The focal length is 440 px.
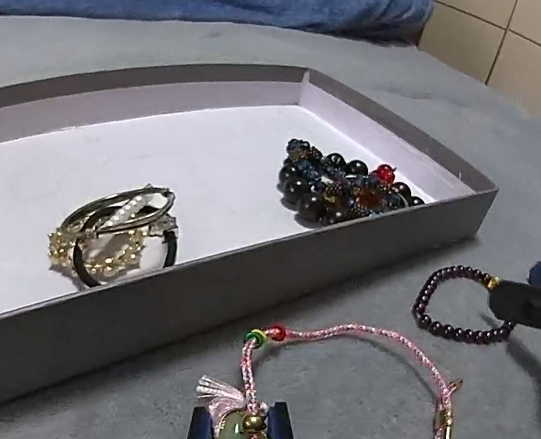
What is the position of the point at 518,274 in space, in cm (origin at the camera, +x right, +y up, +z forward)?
(15.2, -2.6, 23.6)

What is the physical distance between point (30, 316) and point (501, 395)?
0.556 feet

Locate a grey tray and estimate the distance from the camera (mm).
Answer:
[171,334], 131 mm

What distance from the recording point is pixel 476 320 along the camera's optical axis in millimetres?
186

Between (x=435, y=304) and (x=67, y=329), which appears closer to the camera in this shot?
(x=67, y=329)

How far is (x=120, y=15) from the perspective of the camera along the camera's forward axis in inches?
31.13

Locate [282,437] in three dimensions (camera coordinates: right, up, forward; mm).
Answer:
(3, -51, 94)

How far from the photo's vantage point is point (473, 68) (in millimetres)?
1489

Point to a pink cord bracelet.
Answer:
(355, 342)

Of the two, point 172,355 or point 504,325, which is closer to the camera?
point 172,355

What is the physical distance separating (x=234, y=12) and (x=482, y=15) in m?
1.07

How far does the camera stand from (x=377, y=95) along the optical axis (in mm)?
510

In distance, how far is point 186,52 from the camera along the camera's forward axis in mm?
491

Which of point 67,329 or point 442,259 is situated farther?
point 442,259

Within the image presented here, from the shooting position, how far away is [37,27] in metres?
0.57

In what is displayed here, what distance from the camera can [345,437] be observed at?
121 mm

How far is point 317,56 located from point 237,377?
57.9 cm

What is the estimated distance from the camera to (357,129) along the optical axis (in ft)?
1.07

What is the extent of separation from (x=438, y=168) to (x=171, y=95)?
7.28 inches
